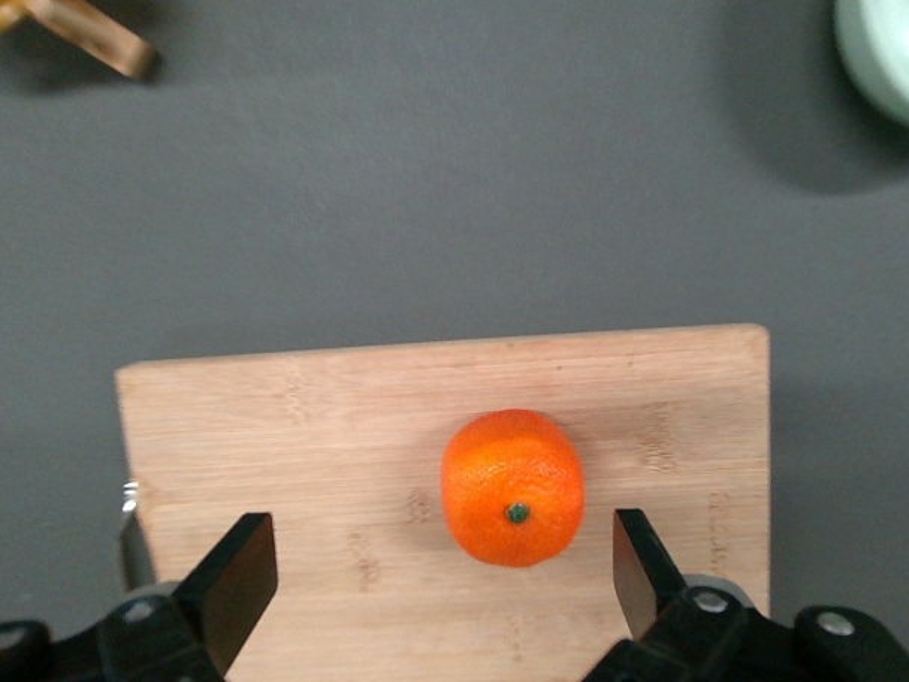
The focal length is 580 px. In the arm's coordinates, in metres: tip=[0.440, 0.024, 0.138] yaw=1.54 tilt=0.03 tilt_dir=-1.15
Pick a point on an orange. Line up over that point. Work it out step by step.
Orange: at (513, 479)
Spot straight below the gripper: (464, 454)
Error right in the image: about 0.021 m
Error up in the image: about -0.008 m
Image right, in the arm's axes = (cos(yaw), sin(yaw)) = (cos(1.54), sin(1.54)) = (0.031, 1.000)
Image up, in the arm's axes = (-sin(yaw), cos(yaw)) = (-1.000, 0.031)
Move = error right * image right + error up * image up = 0.021 * (0.031, 1.000) + (-0.008) * (-1.000, 0.031) = (0.009, 0.021) m
New position = tip + move = (0.440, 0.024) + (0.009, 0.021) = (0.449, 0.045) m
Length of the move = sqrt(0.009^2 + 0.021^2) = 0.023 m
Lined up before moving (within 0.02 m)? 0.023 >= 0.02, so no
